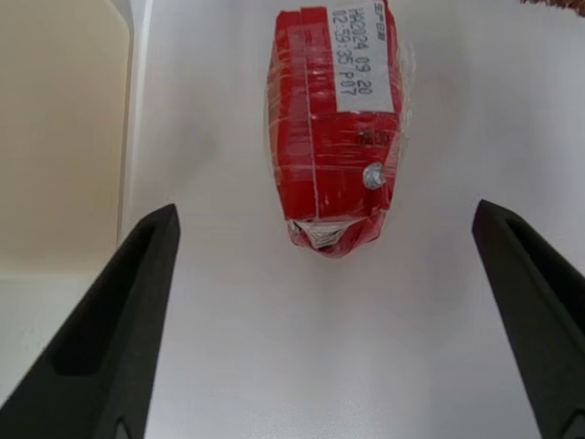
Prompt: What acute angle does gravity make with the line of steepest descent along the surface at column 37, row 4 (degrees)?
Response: 3 deg.

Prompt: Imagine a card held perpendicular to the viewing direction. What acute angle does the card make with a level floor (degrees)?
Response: 10 deg.

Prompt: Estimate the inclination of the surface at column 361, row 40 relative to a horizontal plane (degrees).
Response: 8 deg.

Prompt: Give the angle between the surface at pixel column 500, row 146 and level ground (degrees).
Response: 0 deg.

